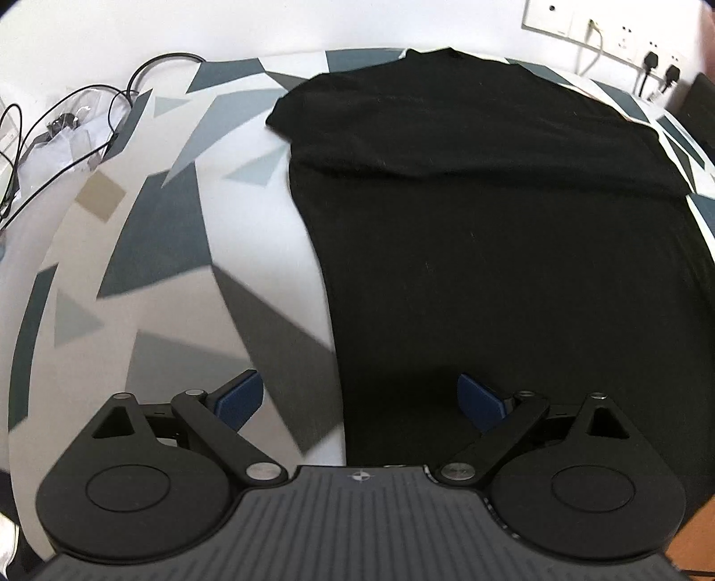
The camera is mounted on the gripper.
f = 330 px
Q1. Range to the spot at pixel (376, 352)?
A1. Approx. 0.167m

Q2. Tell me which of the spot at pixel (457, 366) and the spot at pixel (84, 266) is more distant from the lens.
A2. The spot at pixel (84, 266)

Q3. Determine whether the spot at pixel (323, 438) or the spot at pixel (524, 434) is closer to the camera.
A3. The spot at pixel (524, 434)

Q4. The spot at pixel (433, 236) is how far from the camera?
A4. Approx. 0.198m

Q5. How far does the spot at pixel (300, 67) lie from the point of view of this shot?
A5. Approx. 0.341m

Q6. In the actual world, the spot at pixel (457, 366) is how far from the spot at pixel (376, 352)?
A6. Approx. 0.042m

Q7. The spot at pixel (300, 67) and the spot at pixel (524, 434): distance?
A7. Approx. 0.437m

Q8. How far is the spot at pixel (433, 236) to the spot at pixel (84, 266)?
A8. Approx. 0.278m

